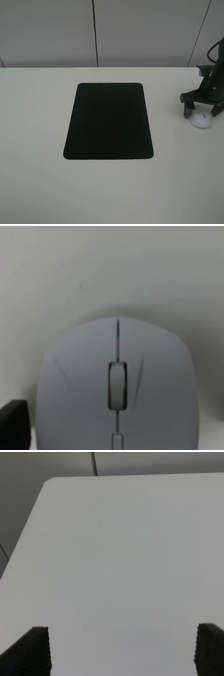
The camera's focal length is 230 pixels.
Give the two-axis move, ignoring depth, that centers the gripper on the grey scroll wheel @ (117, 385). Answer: left by 0.6 centimeters / up by 2.9 centimeters
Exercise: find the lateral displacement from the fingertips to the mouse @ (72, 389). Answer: left by 2.2 centimeters
